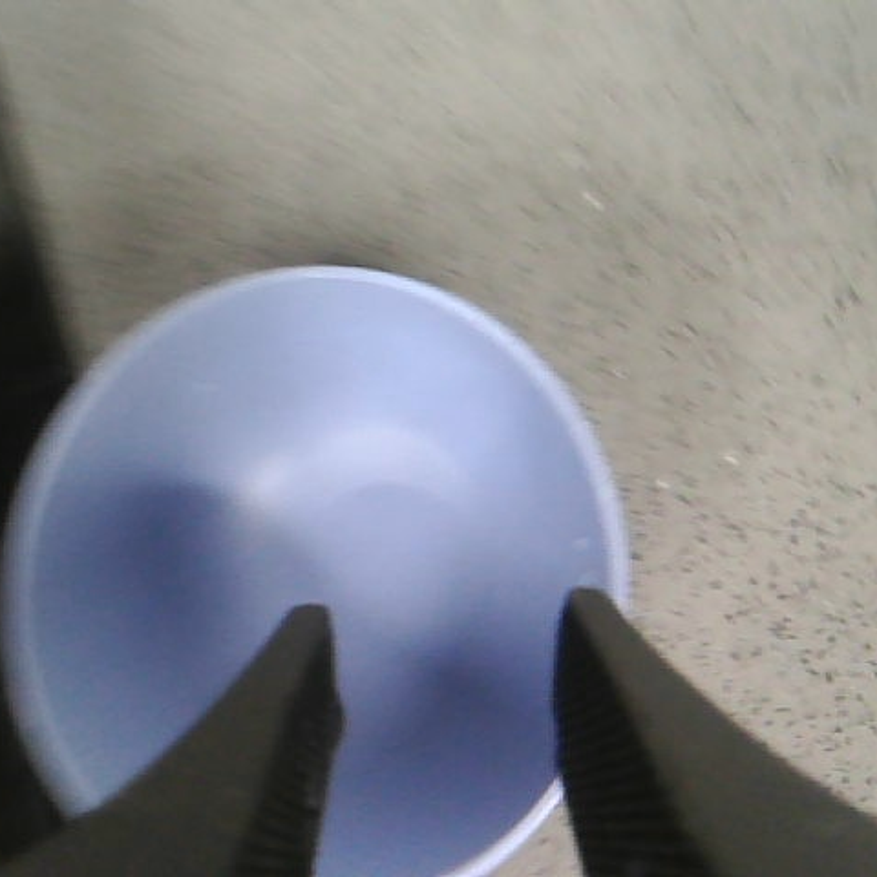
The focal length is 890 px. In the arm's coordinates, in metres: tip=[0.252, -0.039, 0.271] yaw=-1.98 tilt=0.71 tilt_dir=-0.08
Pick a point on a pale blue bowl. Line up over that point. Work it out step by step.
Pale blue bowl: at (313, 550)
Spot straight below the gripper: (594, 677)
Error right in the image ≈ -0.081 m
Error up in the image ≈ 0.040 m
Image right, in the arm's axes = (cos(yaw), sin(yaw)) = (cos(-1.98), sin(-1.98)) = (-0.398, -0.917)
Image up, in the arm's axes = (-sin(yaw), cos(yaw)) = (0.917, -0.398)
Move = error right × image right + error up × image up = -0.081 × (-0.398, -0.917) + 0.040 × (0.917, -0.398) = (0.069, 0.058) m
Target = tip + move = (0.252, -0.039) + (0.069, 0.058) = (0.321, 0.019) m
Length of the move = √(0.069² + 0.058²) = 0.090 m
Lined up before the move (within 0.02 m)? 0.090 ≥ 0.02, so no
